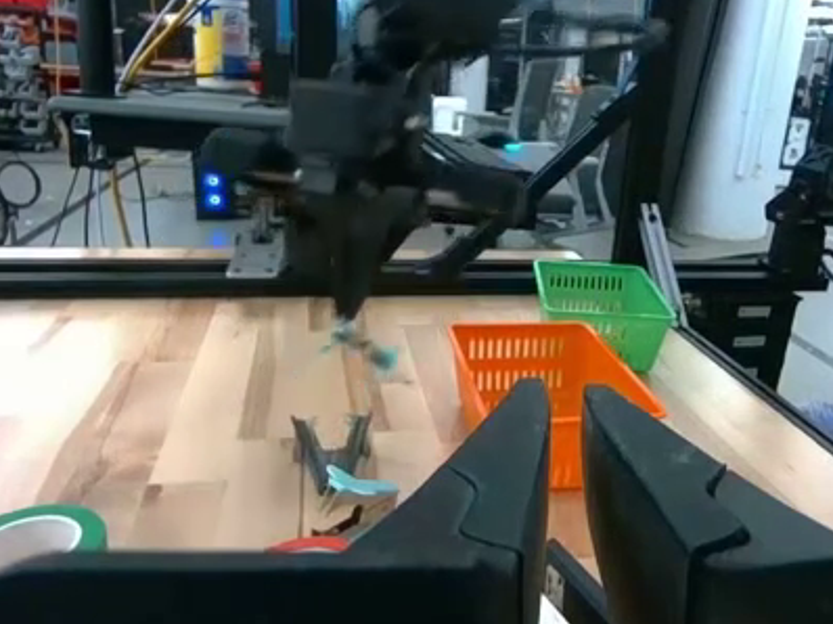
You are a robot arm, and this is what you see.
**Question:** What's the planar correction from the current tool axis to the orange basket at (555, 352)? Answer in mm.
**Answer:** right: 28 and down: 170

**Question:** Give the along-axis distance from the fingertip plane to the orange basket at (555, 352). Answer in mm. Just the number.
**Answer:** 387

